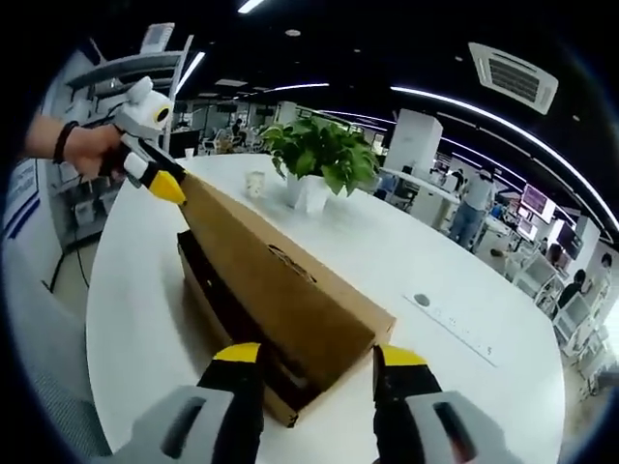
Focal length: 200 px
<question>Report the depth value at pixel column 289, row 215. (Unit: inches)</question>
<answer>23.8 in.</answer>
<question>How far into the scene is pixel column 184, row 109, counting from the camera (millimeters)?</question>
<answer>3931 mm.</answer>
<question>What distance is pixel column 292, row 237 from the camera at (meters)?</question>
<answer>0.500 m.</answer>
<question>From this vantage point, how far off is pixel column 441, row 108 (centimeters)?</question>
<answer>323.0 cm.</answer>
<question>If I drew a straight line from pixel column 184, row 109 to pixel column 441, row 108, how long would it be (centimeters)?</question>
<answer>687.0 cm.</answer>
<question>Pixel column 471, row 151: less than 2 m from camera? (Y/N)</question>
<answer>N.</answer>
